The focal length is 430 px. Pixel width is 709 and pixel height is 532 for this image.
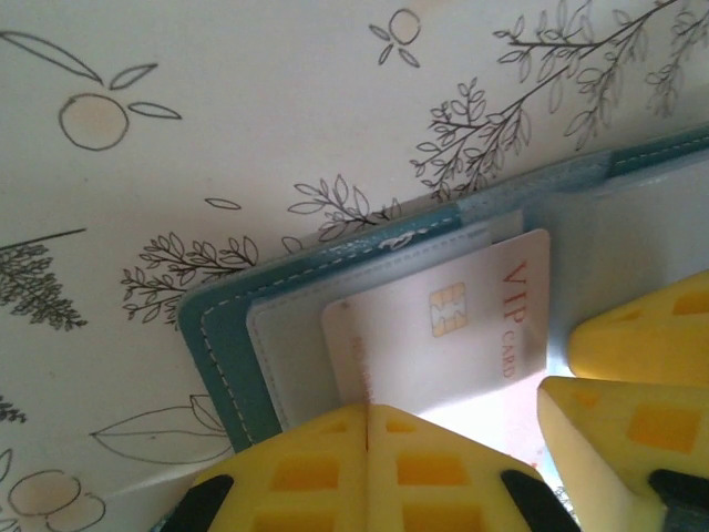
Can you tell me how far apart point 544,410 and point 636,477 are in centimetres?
3.0

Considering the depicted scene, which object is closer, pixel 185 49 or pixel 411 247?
pixel 185 49

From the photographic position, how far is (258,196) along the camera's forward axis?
2.94 inches

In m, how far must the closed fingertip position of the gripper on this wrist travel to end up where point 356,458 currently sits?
0.026

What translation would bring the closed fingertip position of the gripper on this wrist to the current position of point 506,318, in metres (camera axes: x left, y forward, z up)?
(-0.033, 0.007, 0.022)

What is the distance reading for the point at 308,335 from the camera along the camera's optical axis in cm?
8.3

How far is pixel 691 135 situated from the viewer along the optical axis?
111mm

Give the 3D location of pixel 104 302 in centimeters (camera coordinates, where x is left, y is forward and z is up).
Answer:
(4.2, 7.1, -0.6)

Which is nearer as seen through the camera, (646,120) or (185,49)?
(185,49)

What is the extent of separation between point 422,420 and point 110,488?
62 millimetres

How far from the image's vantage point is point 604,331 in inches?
4.04

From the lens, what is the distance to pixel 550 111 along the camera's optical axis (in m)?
0.094

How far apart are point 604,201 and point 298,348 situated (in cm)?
7.6

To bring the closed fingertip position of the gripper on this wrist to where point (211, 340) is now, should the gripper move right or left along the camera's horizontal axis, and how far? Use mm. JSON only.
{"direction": "left", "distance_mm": 29}

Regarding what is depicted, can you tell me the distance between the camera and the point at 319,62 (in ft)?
0.233

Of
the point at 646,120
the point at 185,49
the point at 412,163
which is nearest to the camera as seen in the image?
the point at 185,49

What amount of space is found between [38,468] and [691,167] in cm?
15.5

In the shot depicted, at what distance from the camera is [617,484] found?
0.068 meters

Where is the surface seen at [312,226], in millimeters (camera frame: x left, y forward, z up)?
(8, 81, 7)

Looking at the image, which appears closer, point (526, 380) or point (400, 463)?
point (400, 463)

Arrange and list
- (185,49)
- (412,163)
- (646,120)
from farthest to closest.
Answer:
1. (646,120)
2. (412,163)
3. (185,49)

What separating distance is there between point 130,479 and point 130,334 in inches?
1.26

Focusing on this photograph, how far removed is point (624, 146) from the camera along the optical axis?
10.6 centimetres

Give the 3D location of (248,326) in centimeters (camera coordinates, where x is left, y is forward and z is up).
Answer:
(2.0, 7.8, -1.1)

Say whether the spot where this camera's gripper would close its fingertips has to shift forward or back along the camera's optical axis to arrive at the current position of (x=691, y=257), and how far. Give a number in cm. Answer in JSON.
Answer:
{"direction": "forward", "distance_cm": 2.5}

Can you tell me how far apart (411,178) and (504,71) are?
2.9cm

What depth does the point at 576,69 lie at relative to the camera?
3.66 inches
